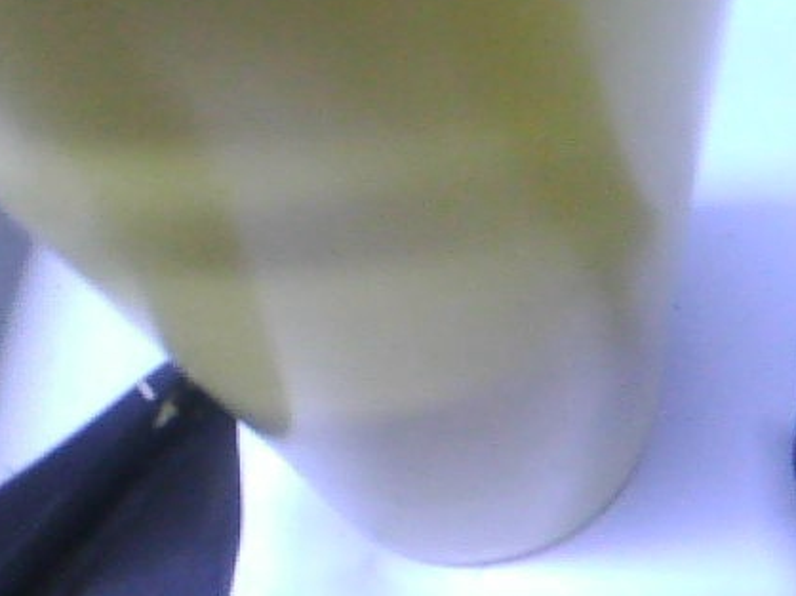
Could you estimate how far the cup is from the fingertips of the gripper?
The fingertips are 0.078 meters from the cup.

